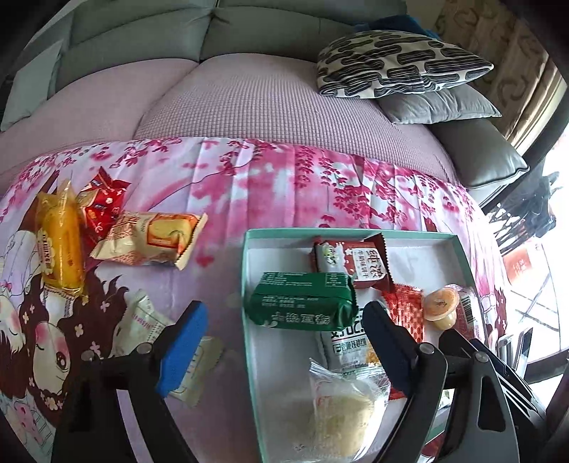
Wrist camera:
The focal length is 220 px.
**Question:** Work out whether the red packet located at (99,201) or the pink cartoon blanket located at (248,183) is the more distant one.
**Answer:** I think the pink cartoon blanket.

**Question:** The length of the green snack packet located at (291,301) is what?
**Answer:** Best guess, 7.3 cm.

